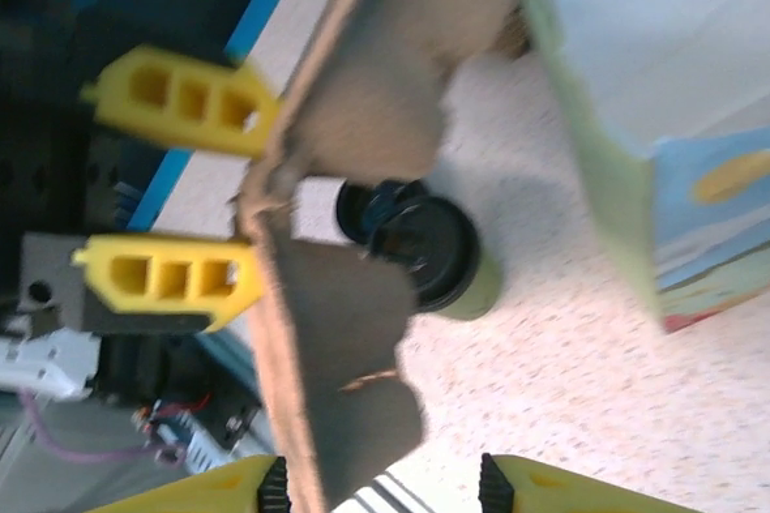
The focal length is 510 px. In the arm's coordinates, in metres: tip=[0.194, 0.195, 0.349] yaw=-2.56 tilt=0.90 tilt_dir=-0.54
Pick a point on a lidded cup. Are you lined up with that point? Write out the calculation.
Lidded cup: at (426, 252)
Spot straight below the gripper: (606, 464)
Offset right in the picture ≈ -0.085 m
Offset up in the picture ≈ 0.142 m
Picture right, in the arm's axes = (cos(yaw), sin(yaw)) = (cos(-2.56), sin(-2.56)) = (-0.836, -0.549)
Picture up, in the arm's axes = (-sin(yaw), cos(yaw)) = (0.549, -0.836)
Move = offset right × picture right + offset up × picture up = -0.085 × (-0.836, -0.549) + 0.142 × (0.549, -0.836) = (0.149, -0.072) m
Target = tip + move = (0.194, 0.195) + (0.149, -0.072) = (0.343, 0.123) m
Distance to move = √(0.149² + (-0.072)²) = 0.165 m
Lined up (within 0.02 m)? 0.165 ≥ 0.02, so no
